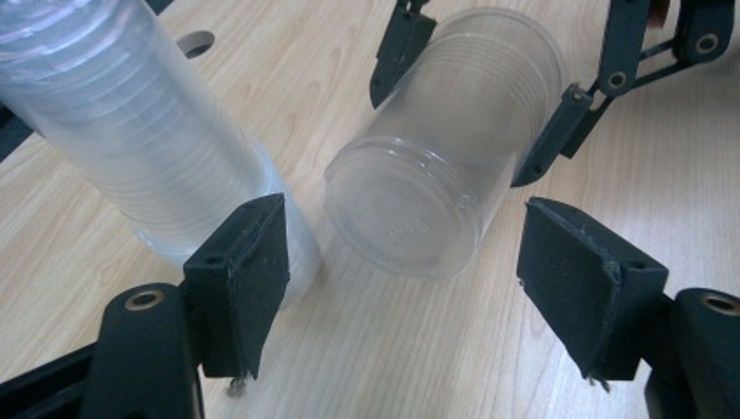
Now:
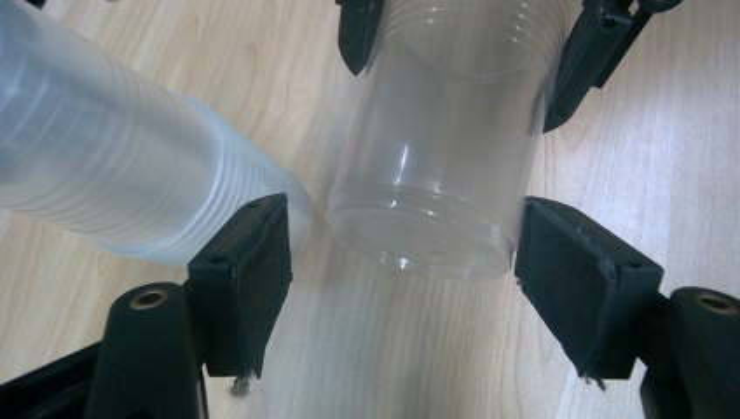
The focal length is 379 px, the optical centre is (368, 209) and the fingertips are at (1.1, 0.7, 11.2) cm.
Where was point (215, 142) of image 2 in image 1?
[261, 171]
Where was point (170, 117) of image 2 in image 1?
[229, 134]
